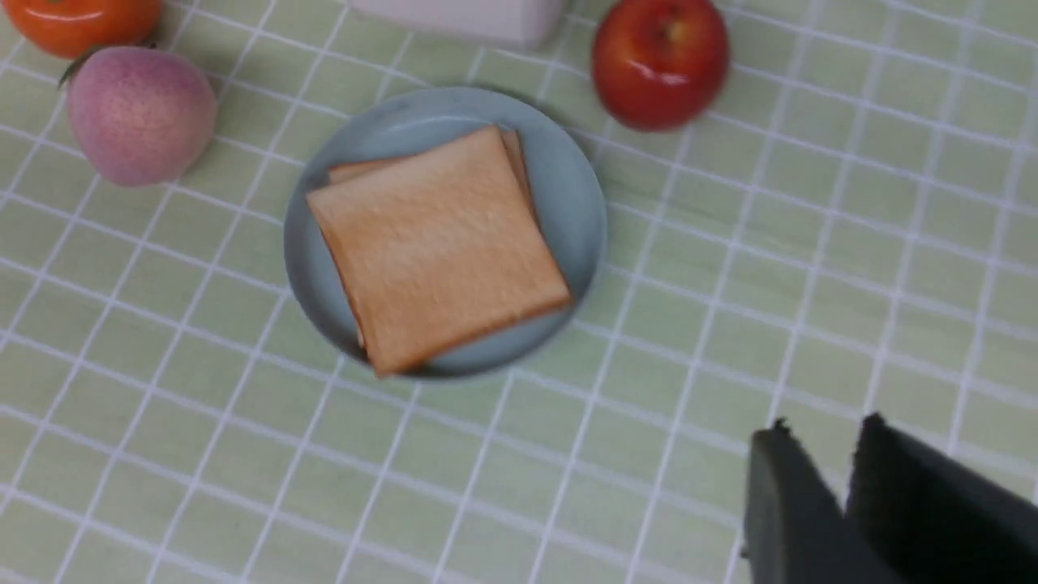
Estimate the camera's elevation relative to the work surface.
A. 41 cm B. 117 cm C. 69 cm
A. 41 cm
